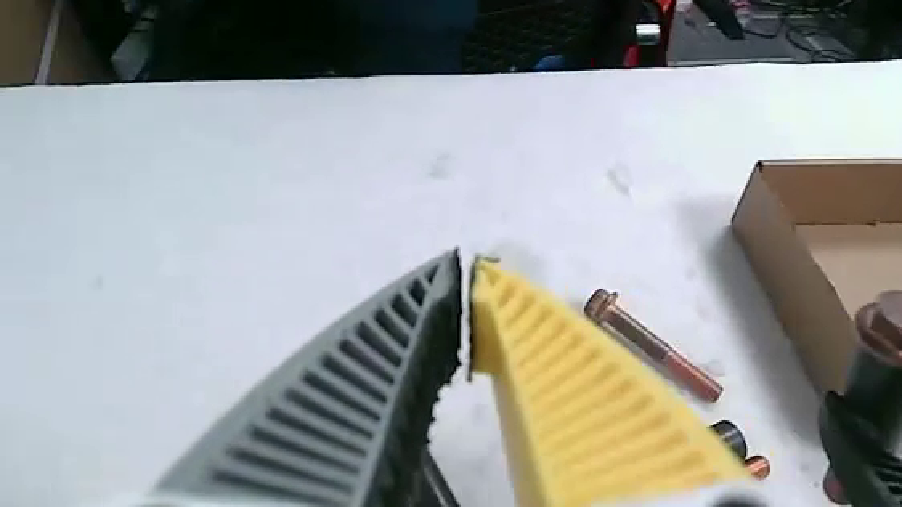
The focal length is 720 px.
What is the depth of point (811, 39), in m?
1.982
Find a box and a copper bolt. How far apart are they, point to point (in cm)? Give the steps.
Box: at (832, 235), depth ≈ 42.2 cm
Copper bolt: at (601, 308), depth ≈ 34.6 cm
Gap across the image ≈ 14.5 cm
Depth gap = 42.2 − 34.6 = 7.6 cm
Total distance = √(gap across the image² + depth gap²) = √(14.5² + 7.6²) = 16.4 cm
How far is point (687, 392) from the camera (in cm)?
33.2
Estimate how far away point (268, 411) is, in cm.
8.6
